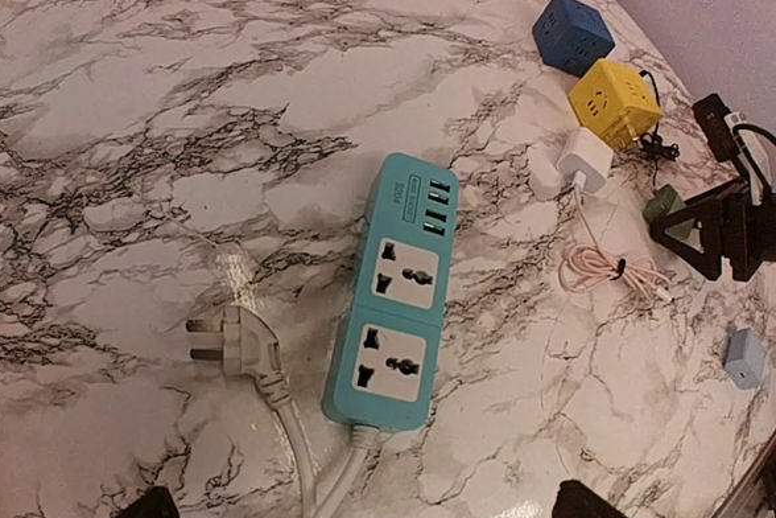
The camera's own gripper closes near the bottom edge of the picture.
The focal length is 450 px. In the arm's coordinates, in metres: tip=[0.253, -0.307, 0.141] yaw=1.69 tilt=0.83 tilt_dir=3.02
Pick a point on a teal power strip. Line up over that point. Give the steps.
Teal power strip: at (389, 333)
Spot straight below the gripper: (302, 478)
Gap right in the picture: about 0.040 m
Gap up in the picture: about 0.073 m
Picture right, in the arm's axes = (cos(yaw), sin(yaw)) = (cos(1.69), sin(1.69)) = (-0.119, 0.993)
Picture up, in the arm's axes = (-sin(yaw), cos(yaw)) = (-0.993, -0.119)
Move = gap right * picture right + gap up * picture up = 0.040 * (-0.119, 0.993) + 0.073 * (-0.993, -0.119) = (-0.077, 0.031) m
Target = tip + move = (0.253, -0.307) + (-0.077, 0.031) = (0.176, -0.276) m
Distance to move = sqrt((-0.077)^2 + 0.031^2) = 0.083 m
Lined up to begin with (within 0.02 m)? 0.083 >= 0.02, so no
